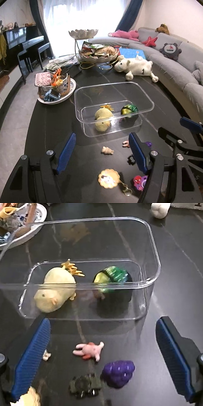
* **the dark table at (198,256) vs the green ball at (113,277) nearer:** The green ball
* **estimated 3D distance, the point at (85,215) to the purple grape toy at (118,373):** 16.4 in
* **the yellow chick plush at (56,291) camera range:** 10.1 in
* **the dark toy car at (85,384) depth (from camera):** 9.0 in
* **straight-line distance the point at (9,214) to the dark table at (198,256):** 16.9 in
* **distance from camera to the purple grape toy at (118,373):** 9.1 in
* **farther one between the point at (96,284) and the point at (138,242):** The point at (138,242)
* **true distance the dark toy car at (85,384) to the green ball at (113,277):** 6.0 in
